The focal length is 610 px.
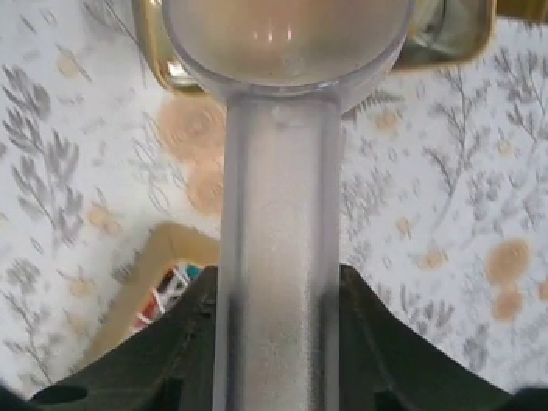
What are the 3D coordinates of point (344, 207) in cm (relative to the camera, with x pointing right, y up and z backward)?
(4.7, -0.1, -40.5)

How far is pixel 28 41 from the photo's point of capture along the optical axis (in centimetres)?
31.3

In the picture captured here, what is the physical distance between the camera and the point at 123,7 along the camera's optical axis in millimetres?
319

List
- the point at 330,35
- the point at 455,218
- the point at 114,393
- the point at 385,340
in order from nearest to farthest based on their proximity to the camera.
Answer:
the point at 114,393 → the point at 385,340 → the point at 330,35 → the point at 455,218

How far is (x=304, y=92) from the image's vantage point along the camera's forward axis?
11.9cm

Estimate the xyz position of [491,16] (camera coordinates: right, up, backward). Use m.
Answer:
(0.117, 0.101, -0.323)

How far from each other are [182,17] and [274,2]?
0.019m

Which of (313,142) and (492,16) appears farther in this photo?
(492,16)

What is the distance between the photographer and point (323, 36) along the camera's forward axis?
0.119 metres

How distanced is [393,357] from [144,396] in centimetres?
3.6

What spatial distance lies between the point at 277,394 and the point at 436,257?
34.8 centimetres

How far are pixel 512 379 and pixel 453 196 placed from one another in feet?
0.641

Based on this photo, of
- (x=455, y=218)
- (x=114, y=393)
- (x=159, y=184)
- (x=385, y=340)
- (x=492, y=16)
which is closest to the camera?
(x=114, y=393)

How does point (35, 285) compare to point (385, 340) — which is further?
point (35, 285)

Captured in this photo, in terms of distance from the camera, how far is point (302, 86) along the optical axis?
11.9 cm

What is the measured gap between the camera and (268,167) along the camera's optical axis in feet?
0.391

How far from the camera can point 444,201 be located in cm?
42.6

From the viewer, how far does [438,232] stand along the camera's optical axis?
1.427 feet

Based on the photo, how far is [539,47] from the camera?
400 mm

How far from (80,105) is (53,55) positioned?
0.029 metres

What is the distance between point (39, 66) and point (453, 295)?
327 mm

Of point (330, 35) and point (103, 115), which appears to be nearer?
point (330, 35)

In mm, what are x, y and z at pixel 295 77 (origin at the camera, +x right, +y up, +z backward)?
(4, 25, -119)
